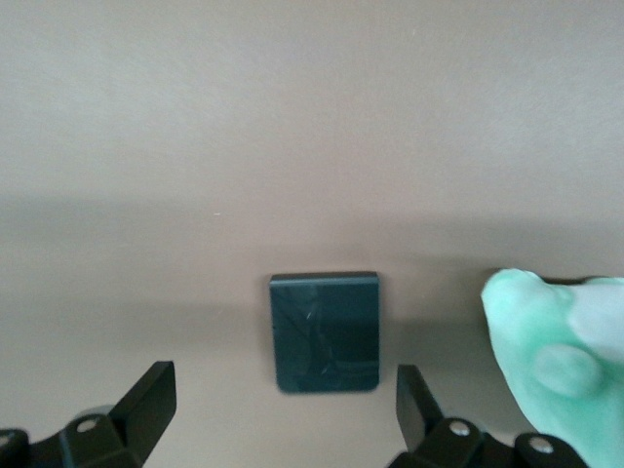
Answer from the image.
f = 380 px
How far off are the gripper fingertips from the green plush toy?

13.1 centimetres

